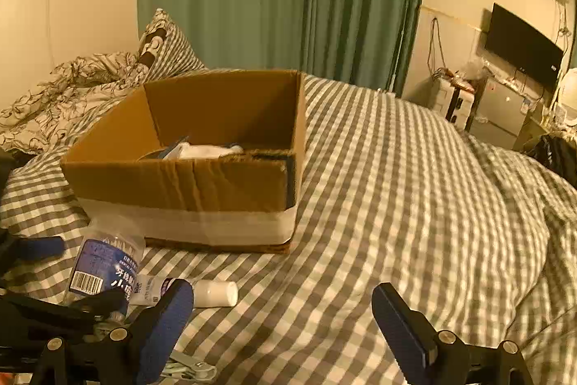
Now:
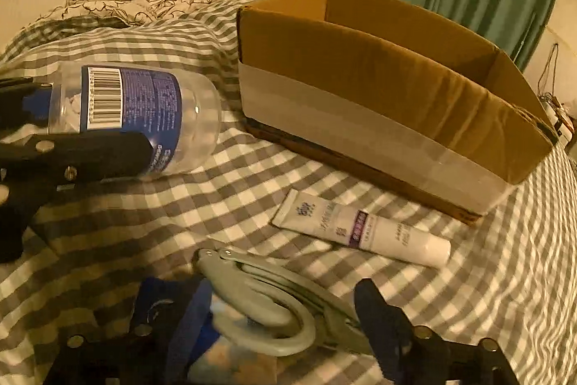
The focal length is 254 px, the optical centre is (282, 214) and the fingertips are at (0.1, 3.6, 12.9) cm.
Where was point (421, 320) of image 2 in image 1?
[219, 348]
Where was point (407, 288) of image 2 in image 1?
[205, 326]
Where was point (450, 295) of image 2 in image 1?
[245, 323]
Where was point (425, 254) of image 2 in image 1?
[209, 299]
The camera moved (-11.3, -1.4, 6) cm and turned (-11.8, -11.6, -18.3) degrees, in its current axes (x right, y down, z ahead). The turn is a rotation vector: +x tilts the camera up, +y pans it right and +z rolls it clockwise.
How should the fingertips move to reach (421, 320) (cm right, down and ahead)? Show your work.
In image 1: (219, 348)
Lens distortion: too large to triangulate
Depth by eye ≈ 12.2 cm
Right of the camera ≈ 8.1 cm
Down from the camera ≈ 6.1 cm
From the fingertips = (right, down, depth) - fingertips = (8.1, 6.1, 12.2) - (0.1, 3.6, 12.9) = (8.0, 2.5, -0.7) cm
Is that point where the fingertips would close? no
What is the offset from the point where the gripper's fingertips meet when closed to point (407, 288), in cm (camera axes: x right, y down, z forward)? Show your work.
In image 1: (205, 326)
Lens distortion: too large to triangulate
Depth by eye ≈ 13.3 cm
Right of the camera ≈ 7.4 cm
Down from the camera ≈ 4.4 cm
From the fingertips = (right, down, depth) - fingertips = (7.4, 4.4, 13.3) - (0.1, 3.6, 12.9) = (7.3, 0.8, 0.4) cm
Is that point where the fingertips would close? no
